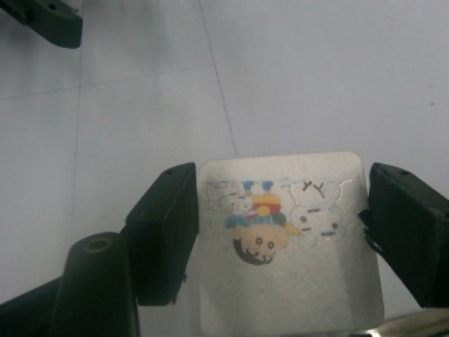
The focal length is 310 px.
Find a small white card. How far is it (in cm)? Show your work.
Location: (291, 282)
Edge pixels: (201, 249), (364, 240)
Apparent size = sqrt((364 - 201)^2 + (249 - 240)^2) = 163 px
True size ≈ 4.6 cm
Distance = focal length * true size / apparent size = 310 * 4.6 / 163 = 8.7 cm
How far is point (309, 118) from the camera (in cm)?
19.1
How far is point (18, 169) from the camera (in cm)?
17.3
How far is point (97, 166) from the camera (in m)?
0.17
